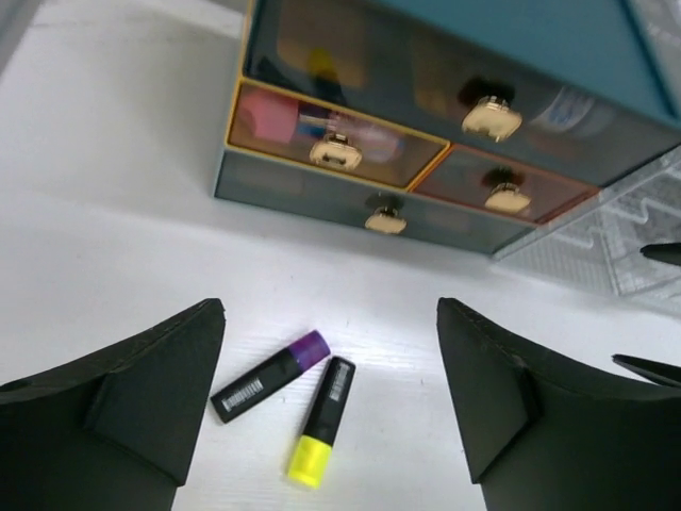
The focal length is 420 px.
From the lens, the yellow-capped marker located at (x=322, y=422) is about 33.8 centimetres away.
Between the purple-capped marker located at (x=271, y=375) and the spot at pixel (x=479, y=358), the lens is nearest to the spot at pixel (x=479, y=358).
From the spot at pixel (x=12, y=166) to the yellow-capped marker located at (x=322, y=422) it is 33.0 centimetres.
In the real scene, the spot at pixel (x=379, y=141) and the purple-capped marker located at (x=271, y=375) are separated by 20.5 centimetres, point to point.
The scene depth at the spot at pixel (x=171, y=29) is 45.7 centimetres.
Of the two, the spot at pixel (x=85, y=391) and the spot at pixel (x=12, y=166), the farther is the spot at pixel (x=12, y=166).
Judging by eye, the spot at pixel (x=500, y=116) is 27.7 centimetres from the camera.
The spot at pixel (x=379, y=141) has a depth from the camera of 32.2 centimetres.
